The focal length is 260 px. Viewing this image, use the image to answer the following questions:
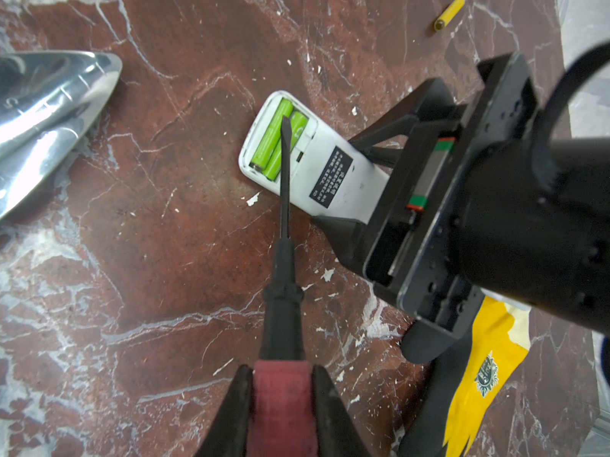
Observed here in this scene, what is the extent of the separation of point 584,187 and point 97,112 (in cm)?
18.6

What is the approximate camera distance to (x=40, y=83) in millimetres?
106

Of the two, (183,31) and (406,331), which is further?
(406,331)

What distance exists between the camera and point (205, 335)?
0.160 metres

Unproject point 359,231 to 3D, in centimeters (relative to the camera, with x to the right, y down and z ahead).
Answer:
(2.5, 0.1, 12.3)

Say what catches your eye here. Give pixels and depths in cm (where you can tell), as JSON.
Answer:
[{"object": "yellow glove", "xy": [485, 356], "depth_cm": 27.1}, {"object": "open remote", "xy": [334, 174], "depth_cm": 18.5}, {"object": "screwdriver", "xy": [283, 253]}, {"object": "metal trowel", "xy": [1, 130], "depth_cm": 10.0}]

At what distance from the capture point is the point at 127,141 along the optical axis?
13.5 centimetres

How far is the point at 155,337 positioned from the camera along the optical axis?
0.474 ft

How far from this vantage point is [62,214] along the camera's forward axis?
4.74 inches

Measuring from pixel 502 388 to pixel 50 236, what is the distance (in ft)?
1.614

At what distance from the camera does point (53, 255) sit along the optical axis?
11.9cm

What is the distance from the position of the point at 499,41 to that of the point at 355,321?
0.352 m

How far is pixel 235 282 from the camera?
0.170m

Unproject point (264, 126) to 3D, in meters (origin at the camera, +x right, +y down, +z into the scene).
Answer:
(-0.027, -0.061, 0.162)

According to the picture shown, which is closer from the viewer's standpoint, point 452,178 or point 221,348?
point 452,178

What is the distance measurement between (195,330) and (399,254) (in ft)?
0.419

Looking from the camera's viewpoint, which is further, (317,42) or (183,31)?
(317,42)

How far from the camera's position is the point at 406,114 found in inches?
5.24
